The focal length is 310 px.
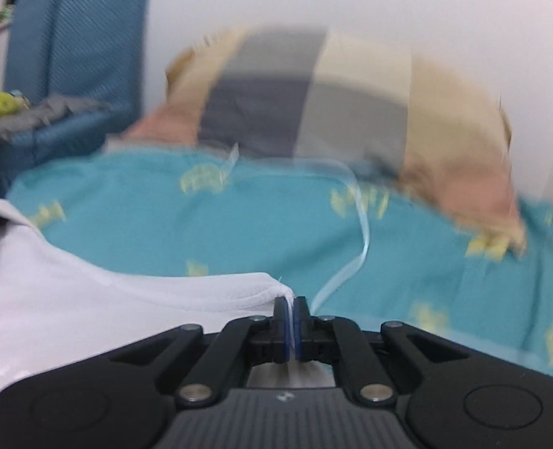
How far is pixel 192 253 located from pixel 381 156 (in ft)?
1.077

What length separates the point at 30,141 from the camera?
1.682 ft

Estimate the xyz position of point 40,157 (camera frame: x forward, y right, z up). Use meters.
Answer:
(0.536, -0.529, 0.152)

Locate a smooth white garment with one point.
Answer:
(53, 304)

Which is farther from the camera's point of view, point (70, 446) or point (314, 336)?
point (314, 336)

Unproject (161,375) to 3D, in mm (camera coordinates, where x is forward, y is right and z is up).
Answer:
(62, -27, -35)

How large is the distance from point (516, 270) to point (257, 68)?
21.06 inches

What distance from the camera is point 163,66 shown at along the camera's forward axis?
819mm

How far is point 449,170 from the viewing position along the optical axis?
16.95 inches

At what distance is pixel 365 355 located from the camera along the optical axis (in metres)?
0.072

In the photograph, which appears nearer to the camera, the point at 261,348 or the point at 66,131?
the point at 261,348

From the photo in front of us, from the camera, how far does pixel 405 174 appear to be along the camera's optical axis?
1.423 ft

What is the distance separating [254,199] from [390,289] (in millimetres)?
175

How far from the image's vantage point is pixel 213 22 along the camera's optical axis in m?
0.720

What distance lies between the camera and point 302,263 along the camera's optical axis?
256 millimetres

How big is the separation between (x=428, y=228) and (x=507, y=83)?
0.624 m

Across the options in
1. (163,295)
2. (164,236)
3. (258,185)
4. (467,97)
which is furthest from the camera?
(467,97)

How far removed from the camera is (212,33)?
733 mm
